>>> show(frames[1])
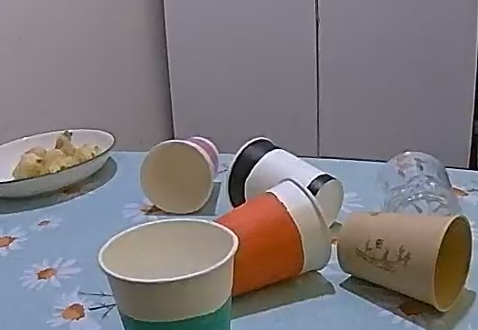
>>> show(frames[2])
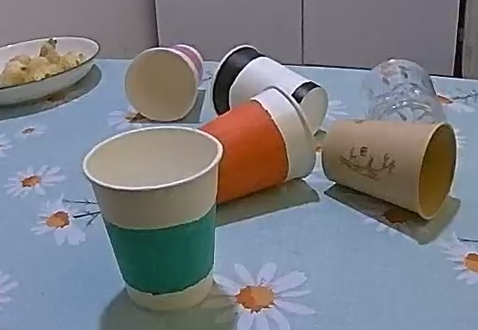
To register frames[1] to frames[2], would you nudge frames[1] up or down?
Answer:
Up.
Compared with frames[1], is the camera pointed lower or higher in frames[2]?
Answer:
Lower.
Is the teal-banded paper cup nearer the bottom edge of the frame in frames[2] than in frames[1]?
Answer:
No.
